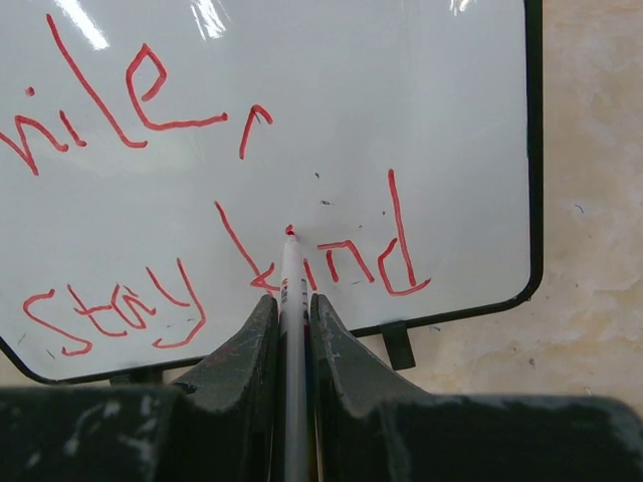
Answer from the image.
1. Find the board and give the pixel.
x=446, y=100
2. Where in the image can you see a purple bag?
I can't tell, because I don't see any purple bag.
3. Does the camera see the spot at pixel x=557, y=320 at a greater distance than the pen seen at x=290, y=256?
Yes.
